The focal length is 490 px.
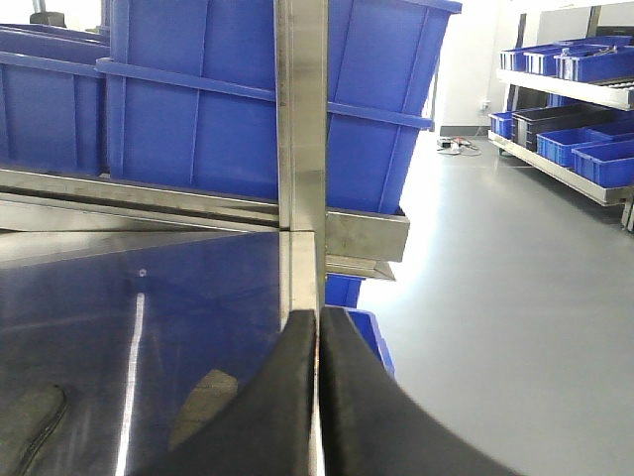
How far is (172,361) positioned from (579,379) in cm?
164.7

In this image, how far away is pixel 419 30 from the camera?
0.675 metres

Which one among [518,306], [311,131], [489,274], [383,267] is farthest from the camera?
[489,274]

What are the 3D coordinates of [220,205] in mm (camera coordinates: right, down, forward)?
(-140, -23, 701)

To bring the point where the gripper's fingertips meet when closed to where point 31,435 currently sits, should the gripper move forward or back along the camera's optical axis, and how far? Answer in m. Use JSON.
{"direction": "forward", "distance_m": 0.192}

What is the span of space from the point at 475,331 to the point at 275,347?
1958 mm

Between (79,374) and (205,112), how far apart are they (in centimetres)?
41.8

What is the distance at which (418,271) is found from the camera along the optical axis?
237.3 centimetres

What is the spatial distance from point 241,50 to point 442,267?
1934mm

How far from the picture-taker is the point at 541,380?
1.649 metres

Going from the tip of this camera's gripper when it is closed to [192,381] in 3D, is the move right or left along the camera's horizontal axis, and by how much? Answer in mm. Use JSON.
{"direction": "left", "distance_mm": 96}

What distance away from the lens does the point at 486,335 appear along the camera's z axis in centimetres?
188.5

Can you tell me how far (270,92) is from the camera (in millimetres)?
681

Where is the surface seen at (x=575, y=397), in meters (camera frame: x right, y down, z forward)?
(0.812, 0.556, 1.578)

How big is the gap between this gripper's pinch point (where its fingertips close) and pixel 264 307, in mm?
368

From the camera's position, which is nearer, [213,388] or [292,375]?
[292,375]

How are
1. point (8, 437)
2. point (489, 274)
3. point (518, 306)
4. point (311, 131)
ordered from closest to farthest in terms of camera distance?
point (8, 437) < point (311, 131) < point (518, 306) < point (489, 274)

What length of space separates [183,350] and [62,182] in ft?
1.284

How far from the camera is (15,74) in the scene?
0.705 meters

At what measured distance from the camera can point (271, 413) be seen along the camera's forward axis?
7.4 cm

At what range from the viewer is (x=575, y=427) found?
1.454 m

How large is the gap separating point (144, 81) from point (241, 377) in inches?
18.41

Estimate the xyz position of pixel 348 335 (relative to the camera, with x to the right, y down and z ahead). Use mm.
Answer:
(6, 23, 101)

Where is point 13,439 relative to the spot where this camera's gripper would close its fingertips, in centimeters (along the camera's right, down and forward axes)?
(-18.8, 10.4, 18.4)

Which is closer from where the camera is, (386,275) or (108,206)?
(108,206)

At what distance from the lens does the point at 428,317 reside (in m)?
1.995
